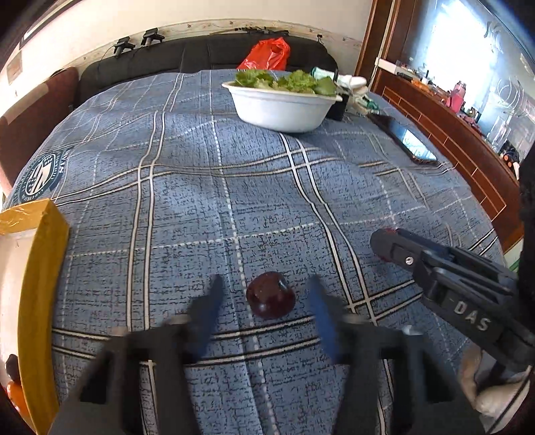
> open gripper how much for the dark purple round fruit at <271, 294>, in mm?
25
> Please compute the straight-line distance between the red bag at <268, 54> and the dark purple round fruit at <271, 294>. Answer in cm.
99.3
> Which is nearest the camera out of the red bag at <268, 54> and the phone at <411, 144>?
phone
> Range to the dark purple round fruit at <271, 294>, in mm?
111
